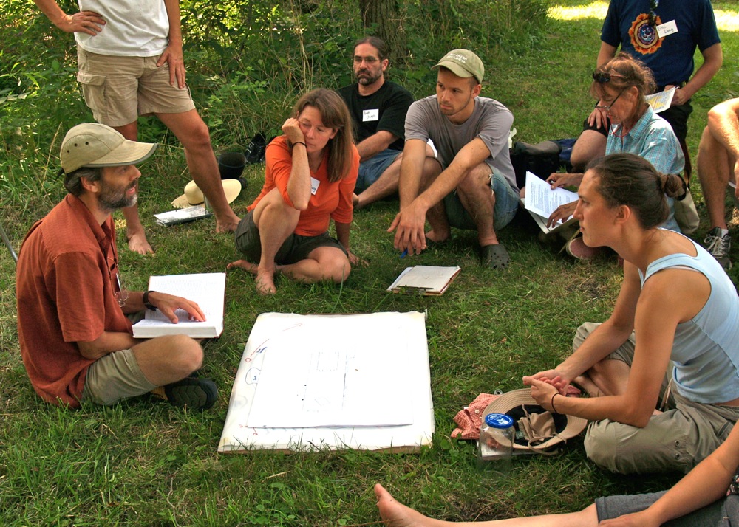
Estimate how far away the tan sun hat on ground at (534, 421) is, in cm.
247.1
